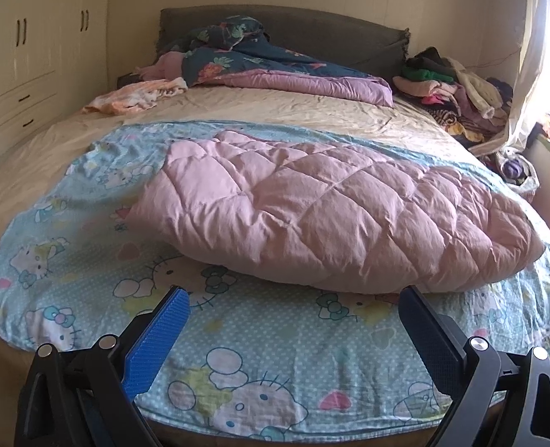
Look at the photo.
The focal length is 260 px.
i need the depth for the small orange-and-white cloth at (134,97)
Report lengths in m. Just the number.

0.896

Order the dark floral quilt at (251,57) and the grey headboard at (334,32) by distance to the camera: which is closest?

dark floral quilt

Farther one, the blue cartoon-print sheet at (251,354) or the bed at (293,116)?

bed

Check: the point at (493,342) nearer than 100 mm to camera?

nope

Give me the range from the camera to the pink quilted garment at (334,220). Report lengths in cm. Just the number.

24.2

